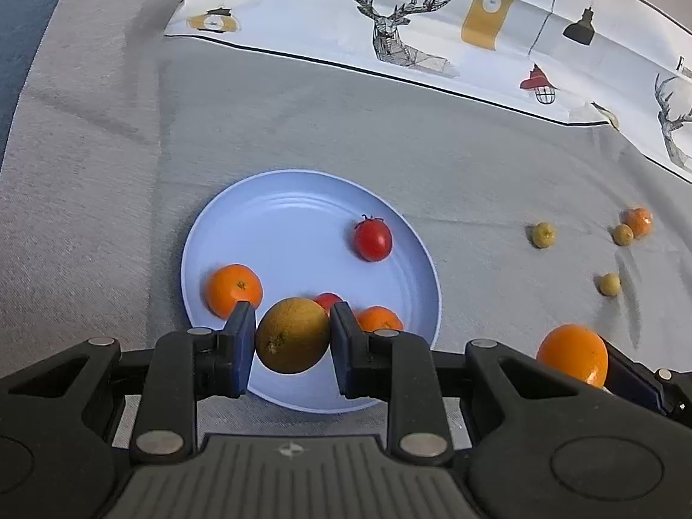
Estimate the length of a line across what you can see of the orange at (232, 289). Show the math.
Actual size ≈ 3.7 cm
Opposite edges: (205, 300), (258, 279)
Size in the image = √((258 - 205)² + (300 - 279)²) = 57 px
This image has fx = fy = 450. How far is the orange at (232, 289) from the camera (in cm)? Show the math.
Depth = focal length × actual size / size in the image = 450 × 3.7 / 57 = 29.2 cm
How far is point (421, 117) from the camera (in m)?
0.483
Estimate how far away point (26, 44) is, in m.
0.237
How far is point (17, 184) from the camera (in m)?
0.224
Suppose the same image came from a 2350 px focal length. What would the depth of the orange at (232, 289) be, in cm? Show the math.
Depth = focal length × actual size / size in the image = 2350 × 3.7 / 57 = 152.5 cm
